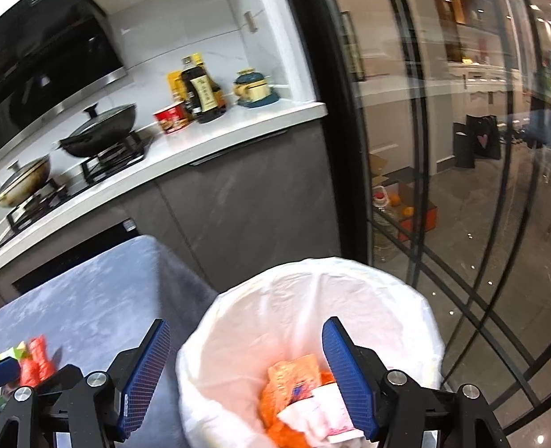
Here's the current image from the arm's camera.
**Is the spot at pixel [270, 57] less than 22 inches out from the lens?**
no

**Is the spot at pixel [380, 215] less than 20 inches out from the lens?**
no

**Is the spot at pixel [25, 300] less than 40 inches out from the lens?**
yes

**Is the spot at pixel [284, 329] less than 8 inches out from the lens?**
no

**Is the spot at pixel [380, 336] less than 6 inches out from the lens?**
no

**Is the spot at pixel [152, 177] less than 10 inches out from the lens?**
no

